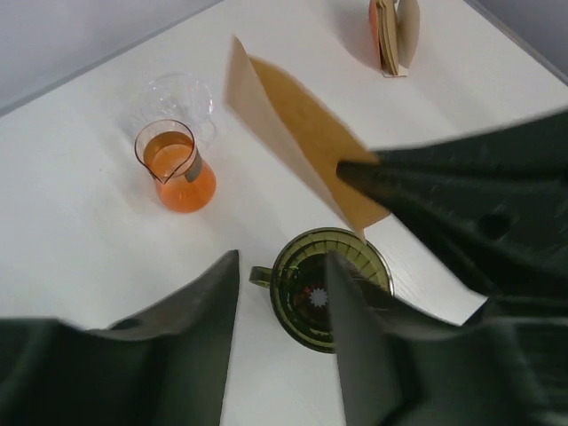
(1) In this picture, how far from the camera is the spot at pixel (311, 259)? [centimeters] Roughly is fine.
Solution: around 34 centimeters
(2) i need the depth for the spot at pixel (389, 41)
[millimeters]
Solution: around 587 millimeters
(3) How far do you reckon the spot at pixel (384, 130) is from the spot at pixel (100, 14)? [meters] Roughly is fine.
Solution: around 0.50 meters
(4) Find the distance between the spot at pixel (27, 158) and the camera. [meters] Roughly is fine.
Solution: around 0.54 meters
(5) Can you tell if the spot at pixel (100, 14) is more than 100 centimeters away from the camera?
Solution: no
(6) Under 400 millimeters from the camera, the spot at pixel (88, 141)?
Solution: no
